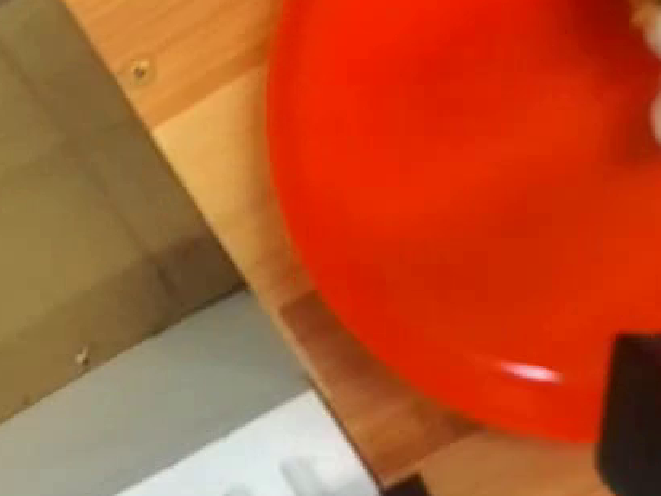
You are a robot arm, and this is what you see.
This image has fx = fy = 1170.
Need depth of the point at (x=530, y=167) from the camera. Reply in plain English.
It's about 314 mm away.
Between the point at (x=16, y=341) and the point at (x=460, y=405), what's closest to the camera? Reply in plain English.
Going with the point at (x=460, y=405).
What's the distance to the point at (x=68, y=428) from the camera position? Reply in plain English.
Approximately 384 mm.
